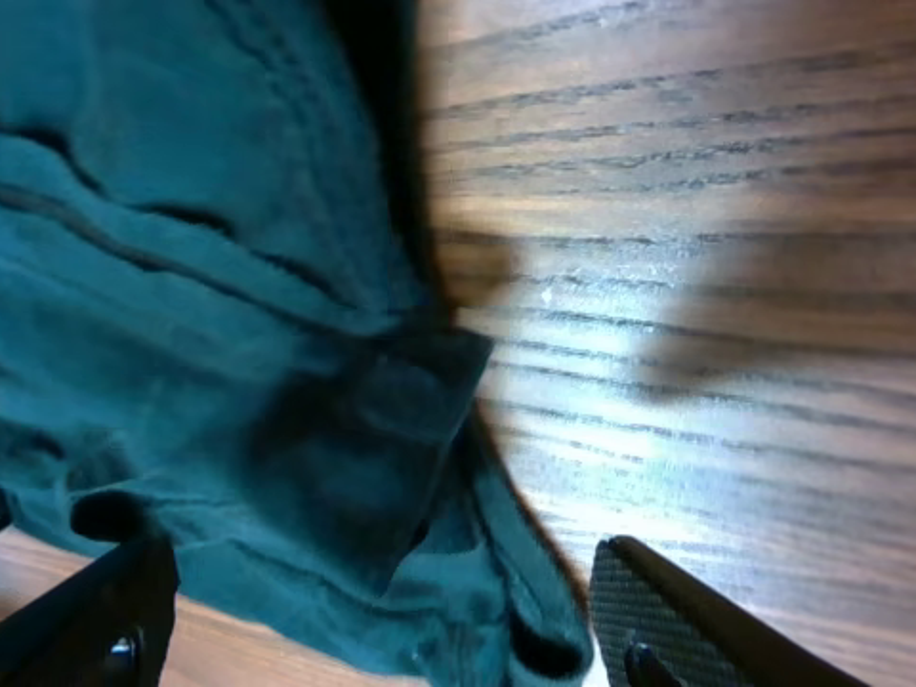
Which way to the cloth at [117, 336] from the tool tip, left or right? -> Left, that's it.
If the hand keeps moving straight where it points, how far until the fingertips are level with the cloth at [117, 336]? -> 2in.
